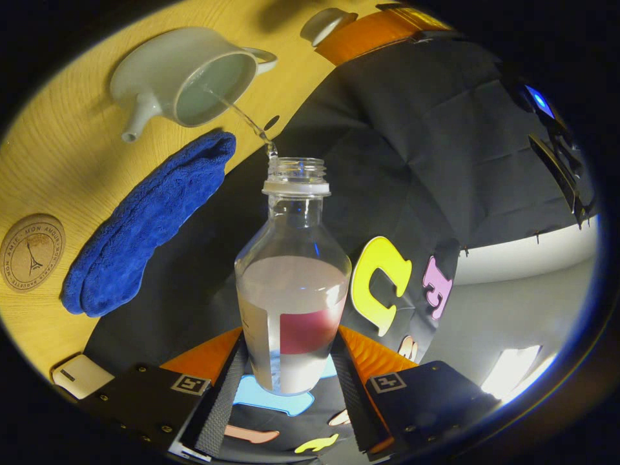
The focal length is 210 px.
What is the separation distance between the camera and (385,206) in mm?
654

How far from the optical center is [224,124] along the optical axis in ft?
0.810

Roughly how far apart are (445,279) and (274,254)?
1065 mm

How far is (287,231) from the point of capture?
85mm

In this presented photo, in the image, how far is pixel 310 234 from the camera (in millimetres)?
86

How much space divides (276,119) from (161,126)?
35.8 centimetres

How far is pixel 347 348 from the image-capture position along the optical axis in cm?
9.7

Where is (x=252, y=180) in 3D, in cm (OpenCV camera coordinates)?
(-15.6, -16.3, 53.7)

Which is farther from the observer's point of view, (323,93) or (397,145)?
(397,145)

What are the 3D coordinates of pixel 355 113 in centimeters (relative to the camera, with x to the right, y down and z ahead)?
(15.5, -42.4, 54.1)

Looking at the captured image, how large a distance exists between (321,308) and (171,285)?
16.73 inches

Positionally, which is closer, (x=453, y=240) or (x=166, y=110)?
(x=166, y=110)

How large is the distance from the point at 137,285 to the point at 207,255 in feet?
0.629

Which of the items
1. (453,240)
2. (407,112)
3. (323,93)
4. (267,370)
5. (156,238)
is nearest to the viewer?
(267,370)

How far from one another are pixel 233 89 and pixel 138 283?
13.94 inches

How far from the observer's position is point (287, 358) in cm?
8.8

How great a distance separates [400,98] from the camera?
0.541 metres

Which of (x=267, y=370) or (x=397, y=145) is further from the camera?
(x=397, y=145)

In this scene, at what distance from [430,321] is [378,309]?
522 mm

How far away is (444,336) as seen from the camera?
1.555 metres

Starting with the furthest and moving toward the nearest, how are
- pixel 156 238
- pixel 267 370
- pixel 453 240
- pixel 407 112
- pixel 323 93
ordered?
pixel 453 240, pixel 407 112, pixel 323 93, pixel 156 238, pixel 267 370

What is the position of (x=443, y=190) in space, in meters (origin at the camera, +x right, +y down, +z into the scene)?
(0.537, -0.189, 0.687)

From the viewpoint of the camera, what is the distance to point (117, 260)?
0.166 m
